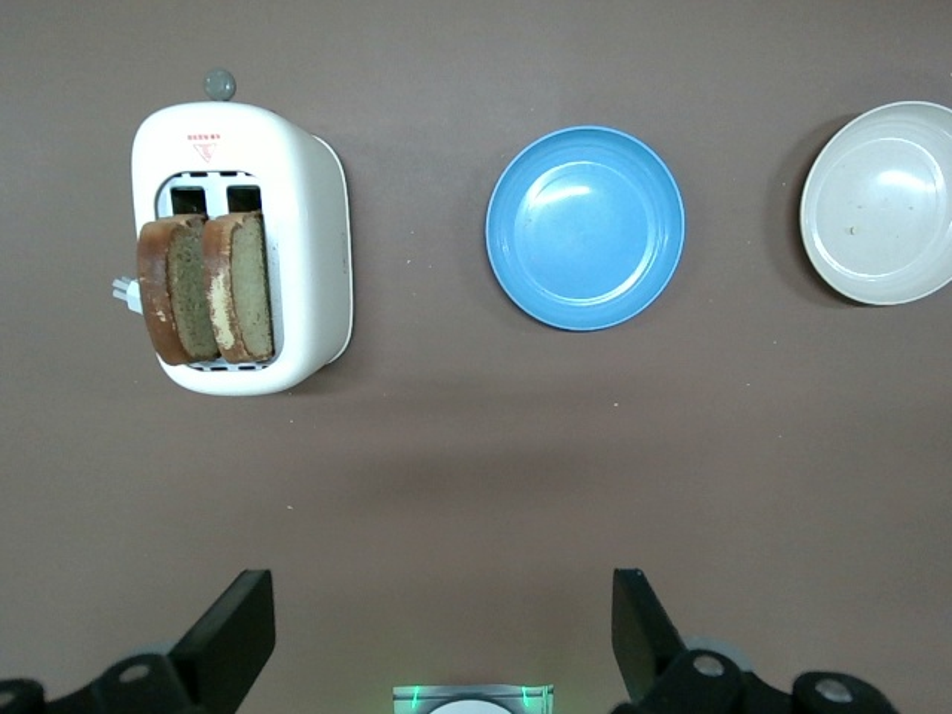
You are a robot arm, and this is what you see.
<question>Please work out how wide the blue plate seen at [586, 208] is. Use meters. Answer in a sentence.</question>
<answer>The blue plate seen at [586, 208] is roughly 0.196 meters across.</answer>
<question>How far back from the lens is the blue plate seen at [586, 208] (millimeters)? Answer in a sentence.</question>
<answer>The camera sees the blue plate seen at [586, 208] at a depth of 580 millimeters.</answer>
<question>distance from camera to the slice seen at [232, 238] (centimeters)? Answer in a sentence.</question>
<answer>The estimated depth of the slice seen at [232, 238] from the camera is 37.7 centimeters.</answer>
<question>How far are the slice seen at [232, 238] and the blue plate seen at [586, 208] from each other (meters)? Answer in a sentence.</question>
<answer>From the slice seen at [232, 238] to the blue plate seen at [586, 208] it is 0.345 meters.</answer>
